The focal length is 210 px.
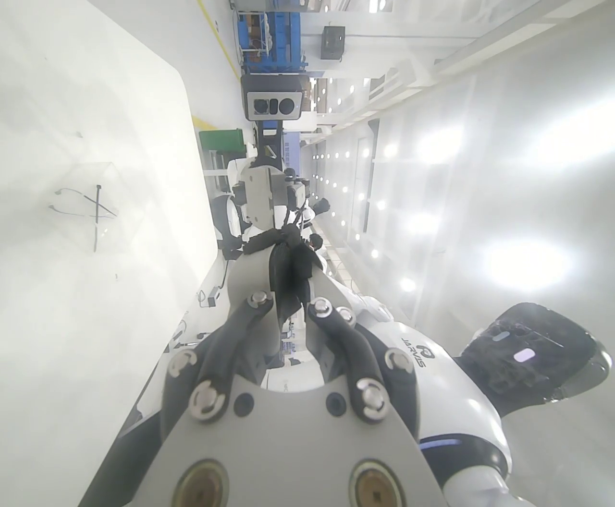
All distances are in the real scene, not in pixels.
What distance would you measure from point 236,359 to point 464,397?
52.5cm

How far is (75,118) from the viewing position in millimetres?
293

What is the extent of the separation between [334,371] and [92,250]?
38.6 centimetres

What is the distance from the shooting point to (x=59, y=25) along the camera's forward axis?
0.275 m

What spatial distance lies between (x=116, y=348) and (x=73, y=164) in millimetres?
277

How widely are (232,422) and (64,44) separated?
1.588 ft

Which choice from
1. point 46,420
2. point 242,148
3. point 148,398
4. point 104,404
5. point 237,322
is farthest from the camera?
point 242,148

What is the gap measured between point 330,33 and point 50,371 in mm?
6241

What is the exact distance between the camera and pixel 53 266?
255 millimetres

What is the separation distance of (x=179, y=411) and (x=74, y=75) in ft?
1.506

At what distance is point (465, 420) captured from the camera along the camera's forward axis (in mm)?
373

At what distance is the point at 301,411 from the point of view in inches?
2.24

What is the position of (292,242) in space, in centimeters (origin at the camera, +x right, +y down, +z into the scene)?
(-0.2, -0.5, 12.8)

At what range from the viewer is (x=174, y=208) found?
55.3 centimetres

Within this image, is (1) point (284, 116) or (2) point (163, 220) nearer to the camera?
(1) point (284, 116)

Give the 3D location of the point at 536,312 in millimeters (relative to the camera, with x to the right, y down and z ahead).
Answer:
(538, 136, 479)

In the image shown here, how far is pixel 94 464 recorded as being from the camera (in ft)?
0.961

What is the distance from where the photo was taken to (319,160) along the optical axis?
7.366m

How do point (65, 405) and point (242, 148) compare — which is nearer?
point (65, 405)

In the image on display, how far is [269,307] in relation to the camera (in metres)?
0.090

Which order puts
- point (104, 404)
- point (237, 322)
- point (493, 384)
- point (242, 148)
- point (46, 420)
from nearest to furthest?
point (237, 322)
point (46, 420)
point (104, 404)
point (493, 384)
point (242, 148)

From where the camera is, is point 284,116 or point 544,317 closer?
point 284,116

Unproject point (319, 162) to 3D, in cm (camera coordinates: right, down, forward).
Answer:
(82.5, -307.8, 737.9)
